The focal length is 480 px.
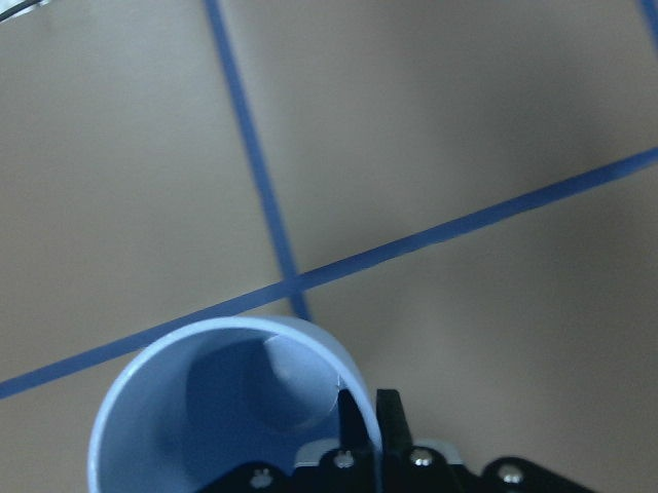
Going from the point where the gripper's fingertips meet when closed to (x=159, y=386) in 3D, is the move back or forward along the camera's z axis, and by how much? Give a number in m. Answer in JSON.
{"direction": "forward", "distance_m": 0.022}

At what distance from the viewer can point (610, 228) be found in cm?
27.3

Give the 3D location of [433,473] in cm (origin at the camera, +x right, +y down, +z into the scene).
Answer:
(2.3, 5.1, 10.7)

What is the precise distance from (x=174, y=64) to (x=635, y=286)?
0.311 metres

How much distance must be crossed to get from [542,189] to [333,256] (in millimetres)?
128

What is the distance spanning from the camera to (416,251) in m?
0.281

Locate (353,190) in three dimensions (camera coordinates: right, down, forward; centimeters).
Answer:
(1.3, -3.5, 28.9)

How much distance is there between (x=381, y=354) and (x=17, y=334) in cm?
22.5

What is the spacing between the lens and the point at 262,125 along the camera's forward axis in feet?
0.984

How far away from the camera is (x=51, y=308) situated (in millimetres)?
296

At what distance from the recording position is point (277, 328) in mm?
174

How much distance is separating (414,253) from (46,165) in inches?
9.56

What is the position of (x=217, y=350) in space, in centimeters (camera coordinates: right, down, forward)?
(-5.2, 4.7, 21.8)

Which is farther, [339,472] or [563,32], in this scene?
[563,32]

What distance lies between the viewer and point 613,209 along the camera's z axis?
0.899ft

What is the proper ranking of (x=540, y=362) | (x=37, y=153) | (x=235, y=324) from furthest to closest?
(x=37, y=153) → (x=540, y=362) → (x=235, y=324)

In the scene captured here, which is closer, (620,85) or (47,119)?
(620,85)

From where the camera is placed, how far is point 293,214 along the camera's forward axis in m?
0.290

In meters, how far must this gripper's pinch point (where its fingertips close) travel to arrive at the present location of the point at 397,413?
0.024

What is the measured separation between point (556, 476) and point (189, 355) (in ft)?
0.456

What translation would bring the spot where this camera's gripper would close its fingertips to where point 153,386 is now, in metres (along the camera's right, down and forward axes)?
(-0.079, -0.006, 0.017)

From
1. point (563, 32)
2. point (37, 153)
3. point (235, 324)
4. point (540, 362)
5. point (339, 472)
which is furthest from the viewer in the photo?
point (37, 153)

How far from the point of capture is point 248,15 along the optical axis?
31.1 centimetres

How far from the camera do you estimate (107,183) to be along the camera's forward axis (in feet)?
0.997

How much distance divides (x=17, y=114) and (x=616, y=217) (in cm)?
38.2

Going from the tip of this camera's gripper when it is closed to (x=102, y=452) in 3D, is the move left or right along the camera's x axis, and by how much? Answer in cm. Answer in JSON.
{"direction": "left", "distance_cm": 8.6}
